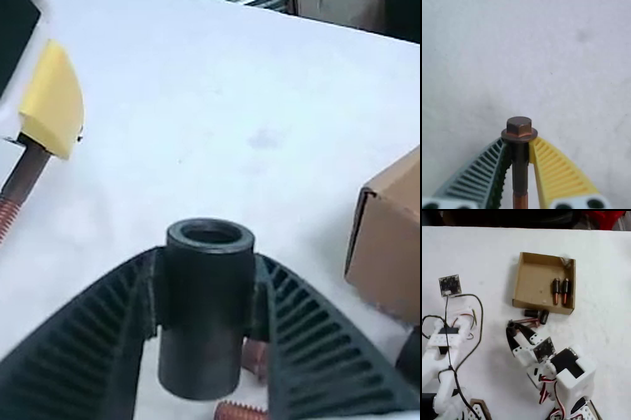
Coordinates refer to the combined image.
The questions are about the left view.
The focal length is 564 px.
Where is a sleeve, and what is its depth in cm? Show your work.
Position in the image: (207, 316)
Edge pixels: (197, 400), (209, 218)
Span in pixels = sqrt((209 - 197)^2 + (400 - 218)^2) = 182 px
Physical span ≈ 4.1 cm
Depth = focal length * physical span / span in pixels = 564 * 4.1 / 182 = 12.7 cm
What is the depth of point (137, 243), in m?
0.250
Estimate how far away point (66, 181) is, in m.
0.292
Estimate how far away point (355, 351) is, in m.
0.096
